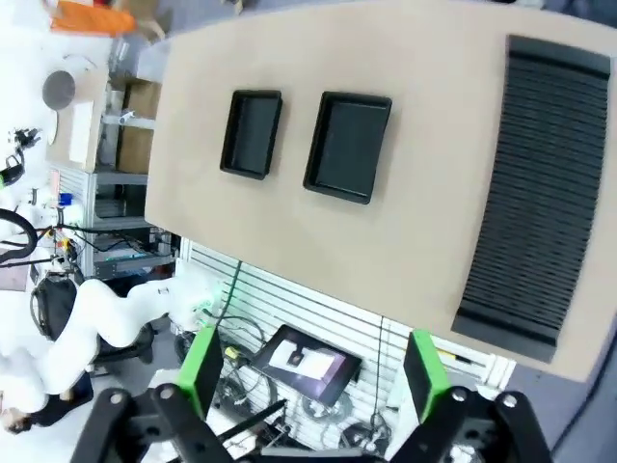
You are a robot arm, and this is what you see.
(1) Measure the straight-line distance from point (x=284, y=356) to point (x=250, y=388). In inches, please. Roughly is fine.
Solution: 11 in
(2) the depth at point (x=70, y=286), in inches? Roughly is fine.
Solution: 67 in
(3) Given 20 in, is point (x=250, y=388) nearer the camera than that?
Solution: No
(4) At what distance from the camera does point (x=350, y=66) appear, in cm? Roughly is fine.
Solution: 60 cm
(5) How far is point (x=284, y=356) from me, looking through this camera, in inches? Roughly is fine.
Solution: 33 in
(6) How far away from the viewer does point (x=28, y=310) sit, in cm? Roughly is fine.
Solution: 230 cm
